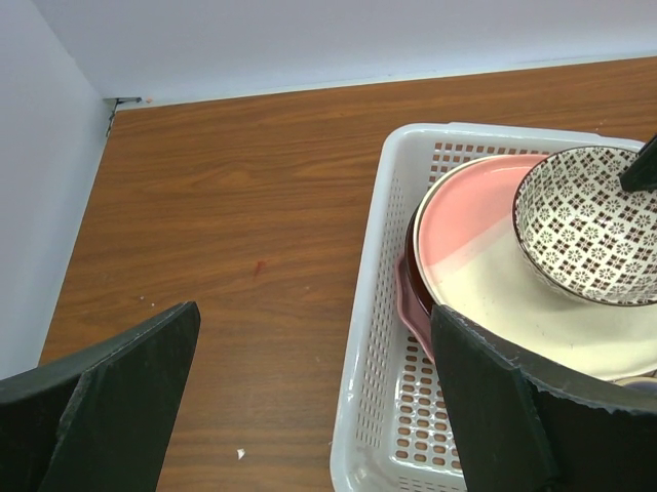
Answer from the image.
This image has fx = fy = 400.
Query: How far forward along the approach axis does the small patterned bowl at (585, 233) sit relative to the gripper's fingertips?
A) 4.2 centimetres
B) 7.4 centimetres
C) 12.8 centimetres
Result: C
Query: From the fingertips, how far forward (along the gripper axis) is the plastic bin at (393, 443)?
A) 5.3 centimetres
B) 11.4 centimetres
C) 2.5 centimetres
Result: C
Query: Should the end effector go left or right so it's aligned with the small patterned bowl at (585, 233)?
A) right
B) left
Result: A
